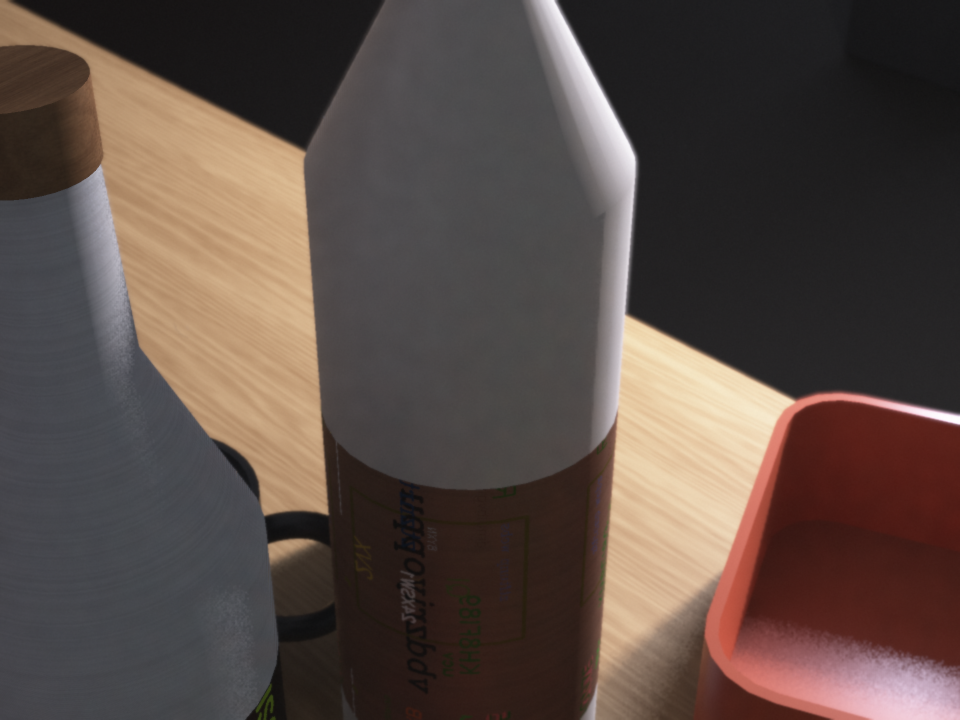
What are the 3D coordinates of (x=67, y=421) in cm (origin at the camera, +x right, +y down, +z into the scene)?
(-8.2, 1.2, 29.1)

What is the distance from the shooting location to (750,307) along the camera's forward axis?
2092 millimetres

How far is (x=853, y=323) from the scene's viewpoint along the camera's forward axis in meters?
2.059

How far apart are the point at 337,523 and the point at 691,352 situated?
0.324 meters

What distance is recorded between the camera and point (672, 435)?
66.6cm

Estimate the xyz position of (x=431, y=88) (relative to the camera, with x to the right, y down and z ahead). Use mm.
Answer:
(-12, -65, 349)

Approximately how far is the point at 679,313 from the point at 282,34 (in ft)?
3.927

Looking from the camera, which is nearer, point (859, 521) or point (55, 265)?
point (55, 265)

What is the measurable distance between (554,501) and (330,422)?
0.067m

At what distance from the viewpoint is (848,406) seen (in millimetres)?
580

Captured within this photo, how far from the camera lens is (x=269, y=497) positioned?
0.630 metres

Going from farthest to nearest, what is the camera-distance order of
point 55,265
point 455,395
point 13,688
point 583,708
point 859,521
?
point 859,521 → point 583,708 → point 455,395 → point 13,688 → point 55,265

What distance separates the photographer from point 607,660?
1.818 feet

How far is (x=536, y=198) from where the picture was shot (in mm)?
354

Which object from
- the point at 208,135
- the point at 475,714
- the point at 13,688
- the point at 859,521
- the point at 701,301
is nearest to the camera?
the point at 13,688

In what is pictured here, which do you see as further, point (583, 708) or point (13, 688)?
point (583, 708)

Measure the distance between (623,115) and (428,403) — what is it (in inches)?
89.55

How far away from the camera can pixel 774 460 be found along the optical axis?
1.798 feet

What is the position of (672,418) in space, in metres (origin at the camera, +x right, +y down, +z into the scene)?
(0.089, 0.027, 0.677)

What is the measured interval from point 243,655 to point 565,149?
0.466ft

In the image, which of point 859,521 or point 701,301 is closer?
point 859,521

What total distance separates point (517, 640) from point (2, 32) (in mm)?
767

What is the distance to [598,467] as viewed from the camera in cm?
41.9
